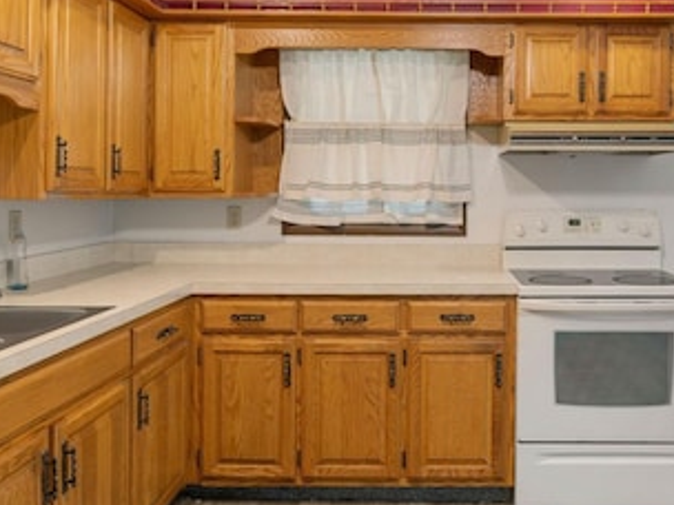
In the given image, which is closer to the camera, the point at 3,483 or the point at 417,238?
the point at 3,483

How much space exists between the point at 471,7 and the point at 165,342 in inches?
76.0

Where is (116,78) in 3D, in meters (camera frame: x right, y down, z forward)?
(-0.85, -0.69, 2.56)

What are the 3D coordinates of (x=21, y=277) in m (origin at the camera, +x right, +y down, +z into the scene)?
(-1.14, 0.08, 2.53)

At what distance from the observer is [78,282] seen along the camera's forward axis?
273cm

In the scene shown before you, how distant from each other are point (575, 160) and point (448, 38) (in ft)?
2.95

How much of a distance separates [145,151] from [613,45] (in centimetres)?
211

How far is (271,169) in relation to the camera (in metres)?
3.22

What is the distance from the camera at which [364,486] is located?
273cm

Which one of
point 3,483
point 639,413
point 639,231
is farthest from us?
point 639,231

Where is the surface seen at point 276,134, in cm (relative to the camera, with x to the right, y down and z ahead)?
(-29, -61, 321)

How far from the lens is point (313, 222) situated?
10.5 ft

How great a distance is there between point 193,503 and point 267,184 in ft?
4.70

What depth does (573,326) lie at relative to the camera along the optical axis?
2.50 meters

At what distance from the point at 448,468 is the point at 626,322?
938 millimetres

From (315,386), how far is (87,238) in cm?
128

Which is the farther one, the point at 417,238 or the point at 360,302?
the point at 417,238

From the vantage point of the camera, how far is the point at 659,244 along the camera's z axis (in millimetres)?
2932

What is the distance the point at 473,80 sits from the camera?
9.90ft

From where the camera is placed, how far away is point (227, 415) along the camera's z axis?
275cm

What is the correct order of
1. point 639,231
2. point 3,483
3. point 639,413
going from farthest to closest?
point 639,231
point 639,413
point 3,483

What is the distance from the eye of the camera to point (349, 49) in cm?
296

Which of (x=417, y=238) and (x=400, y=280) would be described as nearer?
(x=400, y=280)
